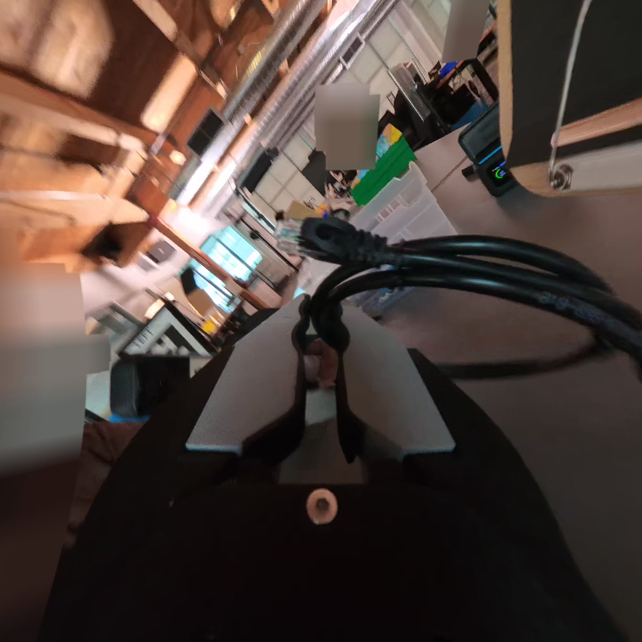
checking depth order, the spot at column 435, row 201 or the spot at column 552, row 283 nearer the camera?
spot at column 552, row 283
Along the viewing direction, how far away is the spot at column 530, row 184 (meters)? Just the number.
0.173
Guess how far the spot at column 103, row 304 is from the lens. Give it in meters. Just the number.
4.387
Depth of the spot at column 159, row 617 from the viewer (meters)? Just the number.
0.038
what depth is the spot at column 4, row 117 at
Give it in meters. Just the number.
2.380
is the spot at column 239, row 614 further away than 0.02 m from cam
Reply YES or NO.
YES
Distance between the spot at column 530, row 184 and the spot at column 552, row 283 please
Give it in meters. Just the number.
0.126
